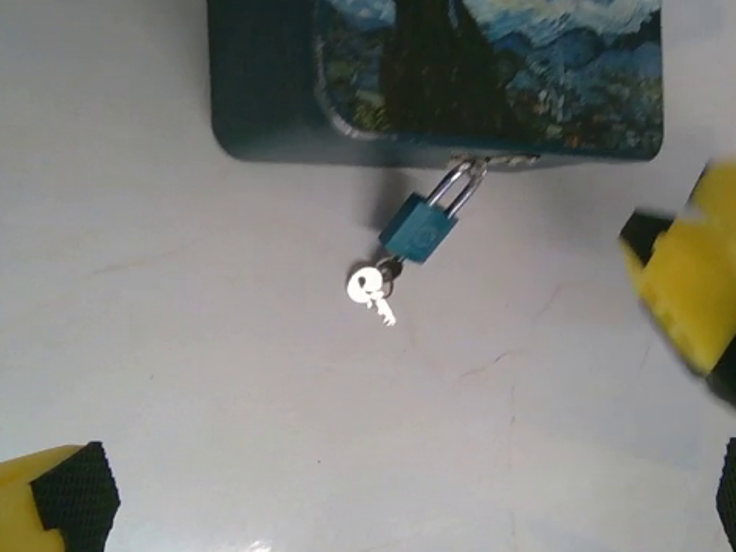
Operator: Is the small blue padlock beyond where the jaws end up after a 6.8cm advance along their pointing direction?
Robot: Yes
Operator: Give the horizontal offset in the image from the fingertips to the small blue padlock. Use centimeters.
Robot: 0.5cm right
